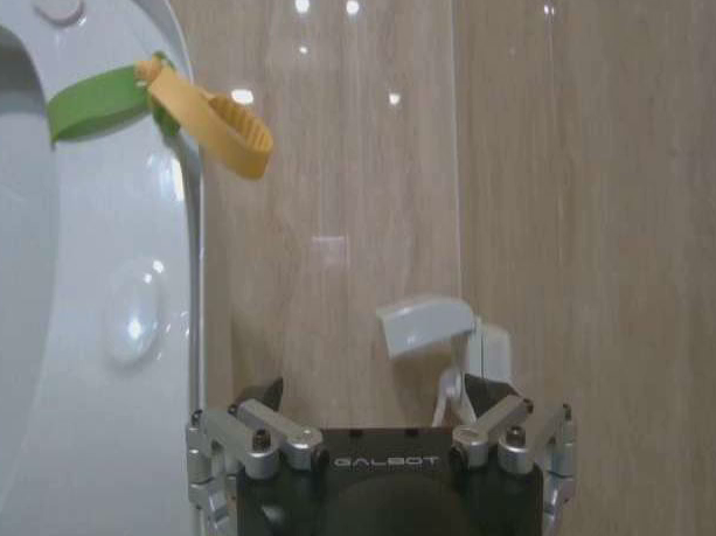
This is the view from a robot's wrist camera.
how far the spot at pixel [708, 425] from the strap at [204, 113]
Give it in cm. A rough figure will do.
38 cm
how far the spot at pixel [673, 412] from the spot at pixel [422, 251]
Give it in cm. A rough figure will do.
37 cm
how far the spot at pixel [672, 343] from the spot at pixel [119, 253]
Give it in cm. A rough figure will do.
41 cm
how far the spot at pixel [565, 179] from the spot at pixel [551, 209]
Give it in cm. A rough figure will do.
3 cm
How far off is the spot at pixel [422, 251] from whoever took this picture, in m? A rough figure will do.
0.62 m
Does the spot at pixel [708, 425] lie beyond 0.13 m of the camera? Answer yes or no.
yes
